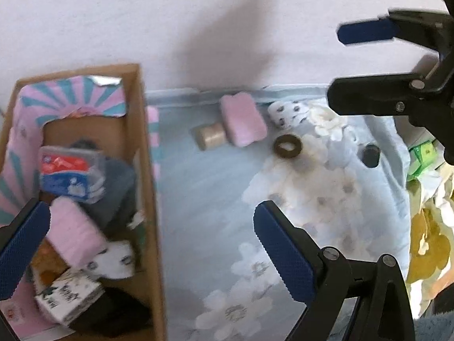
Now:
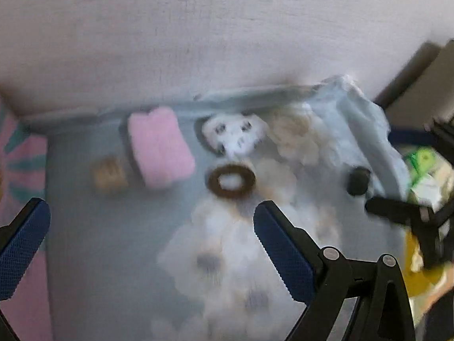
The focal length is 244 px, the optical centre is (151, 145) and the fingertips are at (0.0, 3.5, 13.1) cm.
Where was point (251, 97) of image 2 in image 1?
[298, 90]
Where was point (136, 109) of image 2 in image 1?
[225, 92]
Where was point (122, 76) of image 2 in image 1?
[216, 68]
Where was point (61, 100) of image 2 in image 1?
[174, 81]
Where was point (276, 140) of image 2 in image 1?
[313, 122]
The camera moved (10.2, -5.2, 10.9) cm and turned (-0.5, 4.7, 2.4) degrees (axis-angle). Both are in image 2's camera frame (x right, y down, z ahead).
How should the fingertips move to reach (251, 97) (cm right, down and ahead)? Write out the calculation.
Match in image 1: (298, 90)
Lens distortion: too large to triangulate
Estimated depth ≈ 27.0 cm
Right of the camera ≈ 11.9 cm
Down from the camera ≈ -5.7 cm
From the fingertips = (right, down, depth) - fingertips = (11.9, -5.7, 27.0) - (0.0, 3.5, 13.1) = (11.9, -9.2, 13.9) cm
Between the fingers? no
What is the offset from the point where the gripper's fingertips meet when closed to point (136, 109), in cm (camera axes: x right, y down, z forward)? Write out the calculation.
Match in image 1: (225, 92)
Lens distortion: too large to triangulate
Estimated depth ≈ 27.4 cm
Right of the camera = (x - centre x) * depth / focal length = (136 - 151) * 27.4 / 244 = -1.7 cm
Down from the camera = (y - centre y) * depth / focal length = (109 - 145) * 27.4 / 244 = -4.0 cm
From the fingertips = (right, down, depth) - fingertips = (-1.7, -4.0, 27.4) - (0.0, 3.5, 13.1) = (-1.7, -7.5, 14.3) cm
Between the fingers? no
